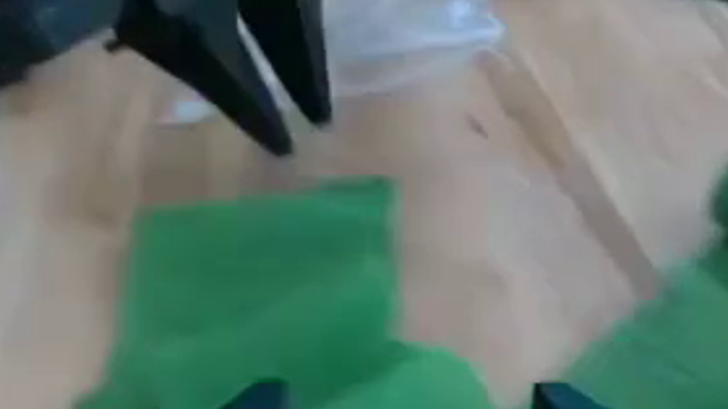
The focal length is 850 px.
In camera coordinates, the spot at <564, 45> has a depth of 0.376 m.
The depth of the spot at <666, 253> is 0.263 m.
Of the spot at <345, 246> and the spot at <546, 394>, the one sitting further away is the spot at <345, 246>.
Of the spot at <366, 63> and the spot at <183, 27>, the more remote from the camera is the spot at <366, 63>.
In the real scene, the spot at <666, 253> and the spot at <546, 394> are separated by 0.177 m, point to point.
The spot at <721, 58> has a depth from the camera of 0.343 m.
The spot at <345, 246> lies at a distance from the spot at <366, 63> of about 0.125 m.
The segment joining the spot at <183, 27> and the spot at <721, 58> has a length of 0.209 m.
